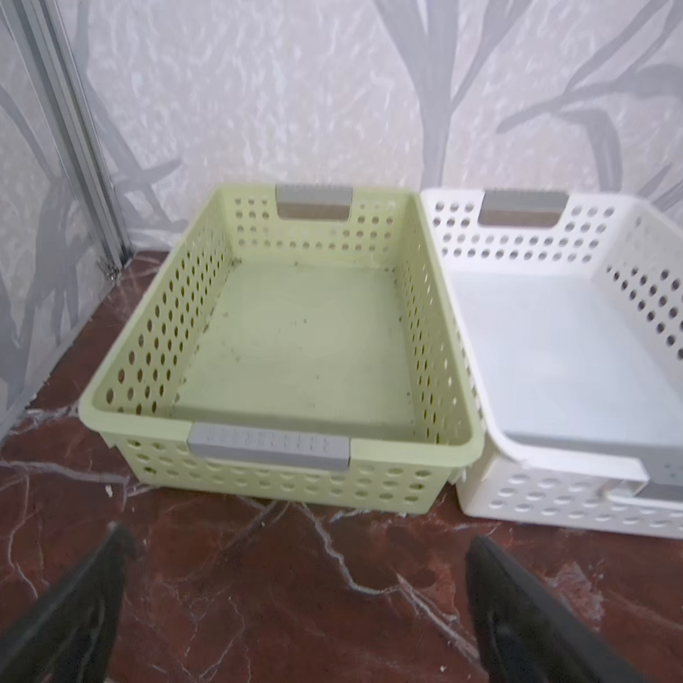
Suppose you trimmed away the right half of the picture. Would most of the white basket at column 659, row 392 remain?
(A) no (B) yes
A
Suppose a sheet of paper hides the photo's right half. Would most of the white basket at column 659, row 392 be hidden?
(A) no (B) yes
B
